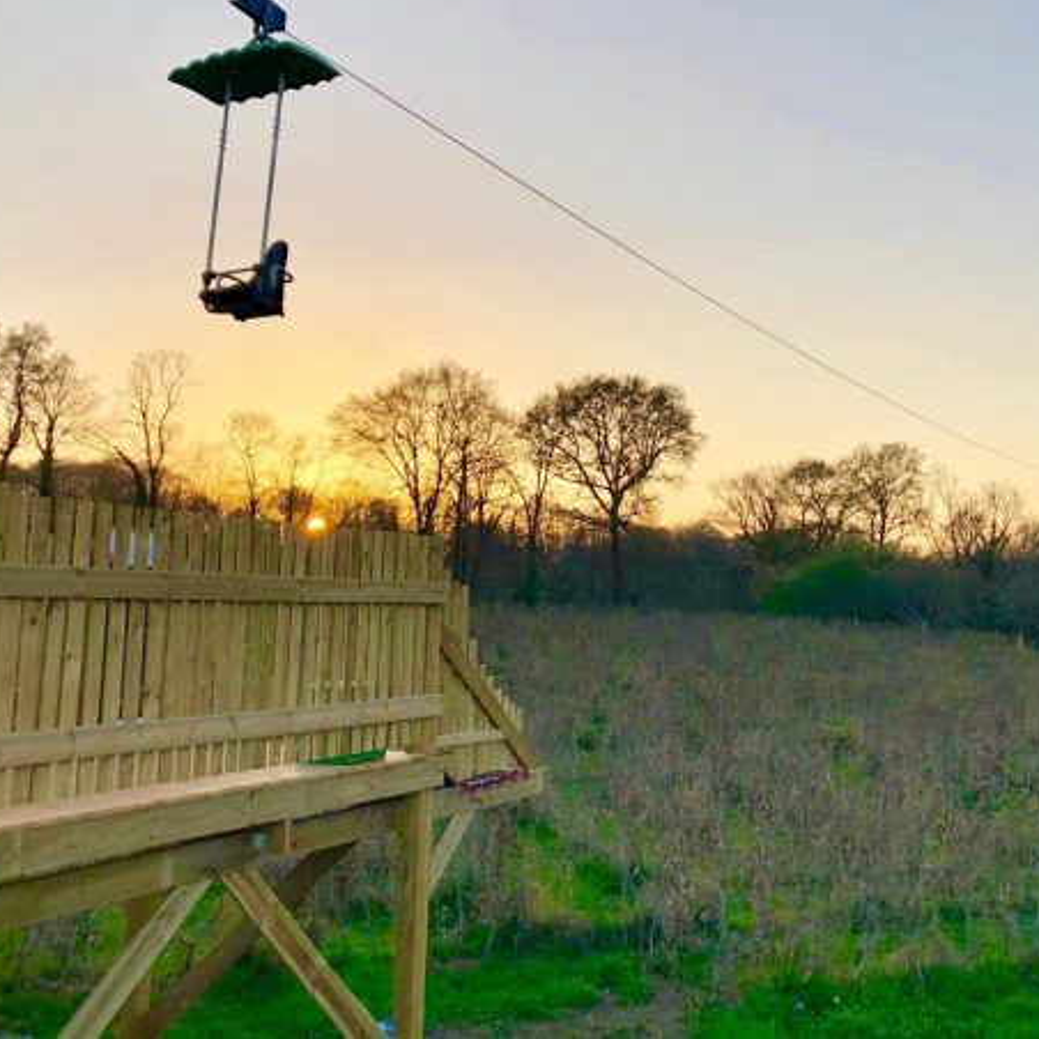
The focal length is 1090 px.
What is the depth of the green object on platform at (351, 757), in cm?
565.2
